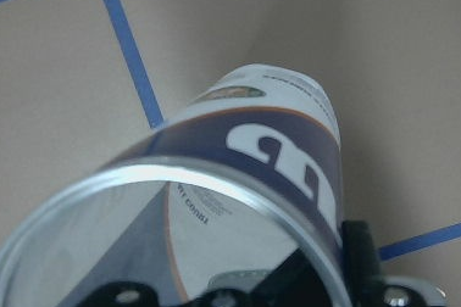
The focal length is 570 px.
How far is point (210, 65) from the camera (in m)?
0.360
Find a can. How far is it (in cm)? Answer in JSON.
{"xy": [199, 210], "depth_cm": 22.2}
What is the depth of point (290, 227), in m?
0.132
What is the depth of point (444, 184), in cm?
38.2
